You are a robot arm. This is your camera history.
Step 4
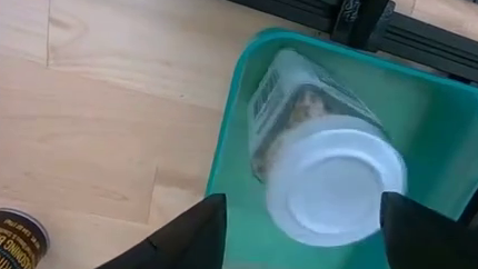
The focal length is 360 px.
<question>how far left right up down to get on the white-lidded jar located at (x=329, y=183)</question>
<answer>0.3 inches to the right / 0.1 inches up</answer>
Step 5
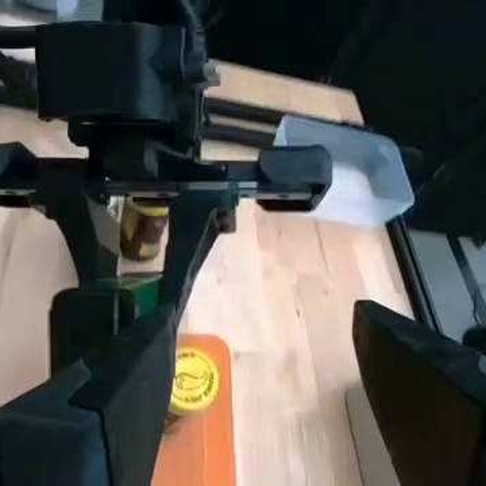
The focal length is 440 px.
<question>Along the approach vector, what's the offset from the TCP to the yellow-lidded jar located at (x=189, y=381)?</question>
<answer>About 6.7 inches</answer>
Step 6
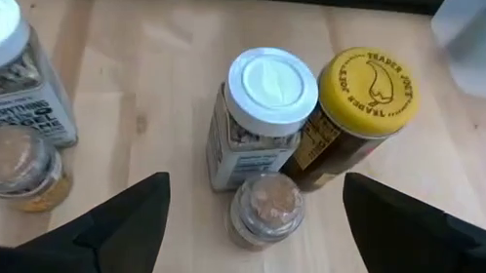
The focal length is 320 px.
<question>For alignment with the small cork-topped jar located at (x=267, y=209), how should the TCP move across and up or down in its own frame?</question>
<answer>0.4 inches to the right / 1.8 inches down</answer>
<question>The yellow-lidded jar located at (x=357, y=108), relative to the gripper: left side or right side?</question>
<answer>Right</answer>
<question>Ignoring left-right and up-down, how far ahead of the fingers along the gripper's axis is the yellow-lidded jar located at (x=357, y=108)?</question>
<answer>About 1.9 inches</answer>
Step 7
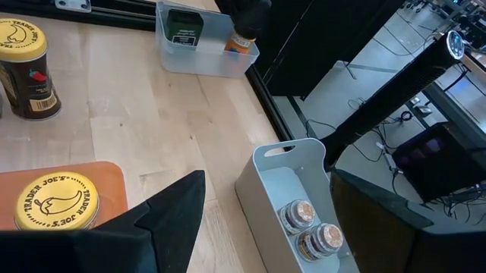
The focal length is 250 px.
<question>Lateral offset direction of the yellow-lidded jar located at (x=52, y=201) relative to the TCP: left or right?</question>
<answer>Left</answer>
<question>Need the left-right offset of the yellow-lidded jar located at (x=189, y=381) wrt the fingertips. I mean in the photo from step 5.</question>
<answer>1.4 inches to the left</answer>
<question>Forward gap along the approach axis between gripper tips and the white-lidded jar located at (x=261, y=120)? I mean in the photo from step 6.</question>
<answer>About 1.5 inches</answer>
